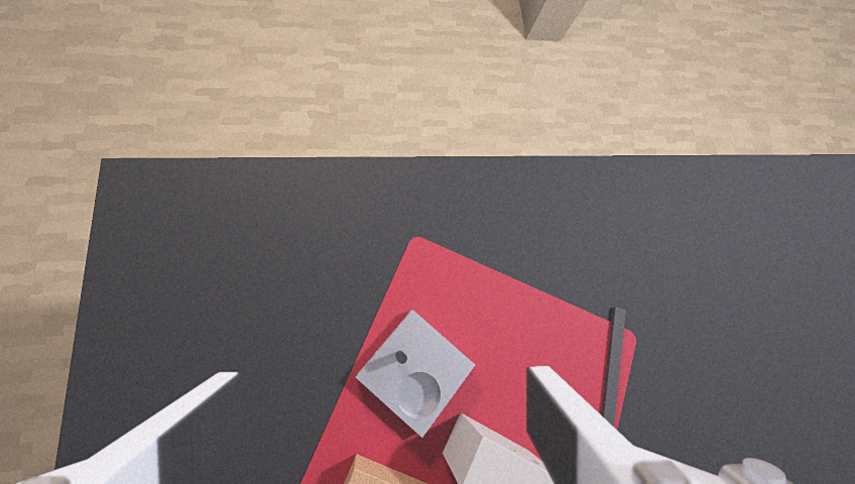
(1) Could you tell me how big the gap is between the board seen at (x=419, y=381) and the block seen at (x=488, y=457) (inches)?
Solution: 0.9 inches
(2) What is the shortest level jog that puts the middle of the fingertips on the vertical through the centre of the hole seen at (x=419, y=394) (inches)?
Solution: 2.4 inches
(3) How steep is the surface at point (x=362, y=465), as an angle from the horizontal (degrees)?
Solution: 90 deg
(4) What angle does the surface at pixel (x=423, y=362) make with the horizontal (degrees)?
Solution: 0 deg
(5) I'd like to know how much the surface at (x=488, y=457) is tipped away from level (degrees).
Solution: 0 deg
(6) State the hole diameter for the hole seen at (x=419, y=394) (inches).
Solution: 1.7 inches
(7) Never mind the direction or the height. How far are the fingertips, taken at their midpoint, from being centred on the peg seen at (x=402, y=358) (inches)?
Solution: 0.9 inches
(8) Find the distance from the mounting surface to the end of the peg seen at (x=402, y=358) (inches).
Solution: 1.3 inches
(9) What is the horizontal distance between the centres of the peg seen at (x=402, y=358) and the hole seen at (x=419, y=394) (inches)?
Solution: 1.7 inches
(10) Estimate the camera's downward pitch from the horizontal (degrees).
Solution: 74 deg
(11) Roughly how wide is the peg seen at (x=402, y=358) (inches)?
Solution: 0.4 inches
